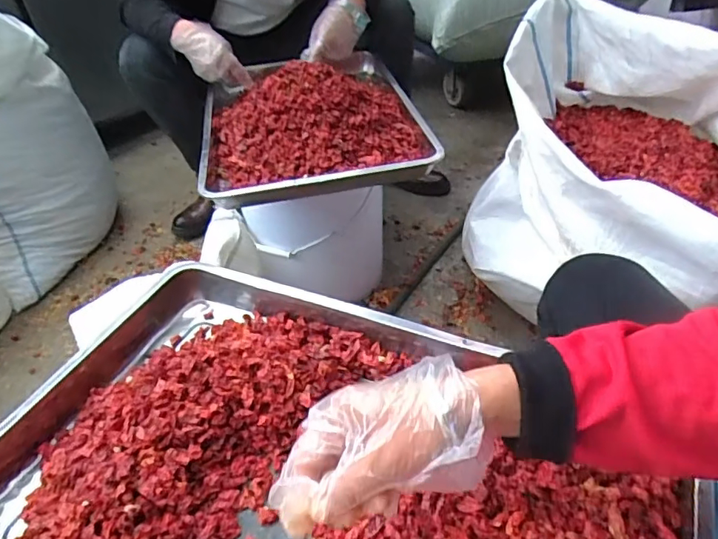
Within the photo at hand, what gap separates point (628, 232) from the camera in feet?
2.483

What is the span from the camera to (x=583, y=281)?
1.914 ft

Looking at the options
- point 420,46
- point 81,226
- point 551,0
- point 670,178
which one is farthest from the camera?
point 420,46

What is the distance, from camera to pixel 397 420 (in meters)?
0.313

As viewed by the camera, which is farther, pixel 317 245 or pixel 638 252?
pixel 317 245

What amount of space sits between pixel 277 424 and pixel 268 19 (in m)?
1.155

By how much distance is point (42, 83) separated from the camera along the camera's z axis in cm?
120.3

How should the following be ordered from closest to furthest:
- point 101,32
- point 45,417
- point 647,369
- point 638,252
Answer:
1. point 647,369
2. point 45,417
3. point 638,252
4. point 101,32

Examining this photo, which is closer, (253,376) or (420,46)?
(253,376)

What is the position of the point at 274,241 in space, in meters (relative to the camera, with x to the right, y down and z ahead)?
(-0.169, -0.056, 1.047)

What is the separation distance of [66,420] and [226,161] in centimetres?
52.0

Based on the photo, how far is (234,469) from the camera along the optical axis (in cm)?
47.5

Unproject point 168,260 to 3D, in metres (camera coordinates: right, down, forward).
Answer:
(-0.506, -0.023, 1.383)

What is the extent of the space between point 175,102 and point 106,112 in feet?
2.956

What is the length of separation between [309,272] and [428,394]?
78.5cm

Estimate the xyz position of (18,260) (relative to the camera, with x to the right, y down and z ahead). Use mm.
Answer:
(-827, -22, 1264)

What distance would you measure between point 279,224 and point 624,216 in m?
0.600

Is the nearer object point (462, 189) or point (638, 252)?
point (638, 252)

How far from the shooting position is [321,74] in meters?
0.911

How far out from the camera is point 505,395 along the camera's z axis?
1.062ft

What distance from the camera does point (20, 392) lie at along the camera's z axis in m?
1.093

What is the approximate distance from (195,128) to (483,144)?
0.895m

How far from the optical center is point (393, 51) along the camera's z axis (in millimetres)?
1381
